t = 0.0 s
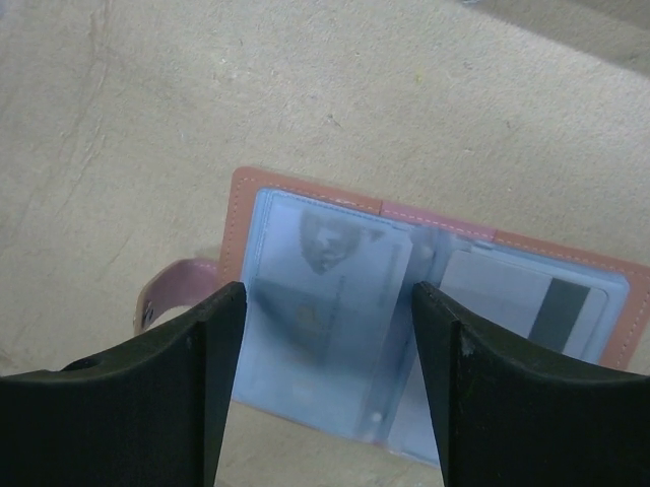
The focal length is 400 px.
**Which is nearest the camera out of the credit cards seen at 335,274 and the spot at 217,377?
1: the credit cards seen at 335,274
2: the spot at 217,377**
2

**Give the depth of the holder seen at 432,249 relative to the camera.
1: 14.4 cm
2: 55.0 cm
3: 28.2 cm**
1

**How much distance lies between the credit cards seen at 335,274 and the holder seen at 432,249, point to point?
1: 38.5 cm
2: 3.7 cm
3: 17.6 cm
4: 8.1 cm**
2

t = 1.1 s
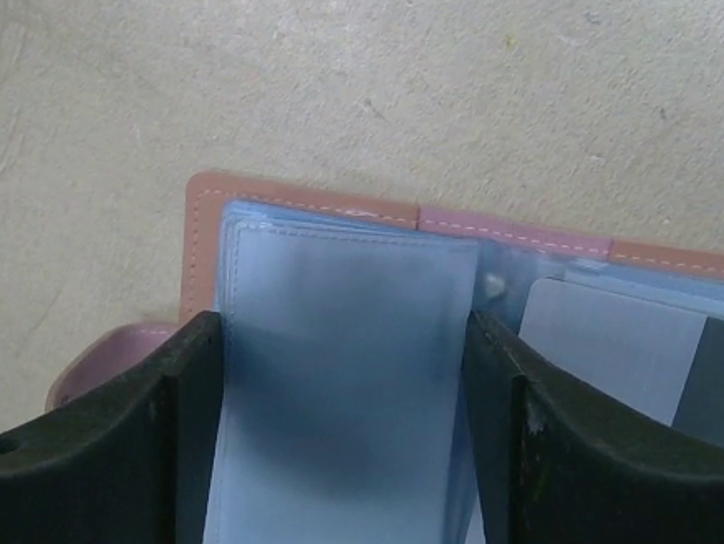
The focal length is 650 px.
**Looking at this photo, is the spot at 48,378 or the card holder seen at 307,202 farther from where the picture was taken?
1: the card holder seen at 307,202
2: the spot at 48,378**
2

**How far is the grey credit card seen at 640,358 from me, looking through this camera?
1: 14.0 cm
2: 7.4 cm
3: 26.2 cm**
1

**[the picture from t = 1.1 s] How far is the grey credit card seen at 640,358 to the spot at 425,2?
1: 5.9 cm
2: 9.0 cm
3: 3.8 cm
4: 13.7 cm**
2

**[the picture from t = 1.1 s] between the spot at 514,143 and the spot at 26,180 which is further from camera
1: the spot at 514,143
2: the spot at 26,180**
2

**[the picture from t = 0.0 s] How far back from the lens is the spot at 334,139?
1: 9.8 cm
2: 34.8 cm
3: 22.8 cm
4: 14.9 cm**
4

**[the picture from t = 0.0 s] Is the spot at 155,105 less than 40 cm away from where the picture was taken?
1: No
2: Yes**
2

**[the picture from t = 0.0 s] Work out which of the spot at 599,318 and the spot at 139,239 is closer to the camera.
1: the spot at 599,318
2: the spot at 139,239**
1

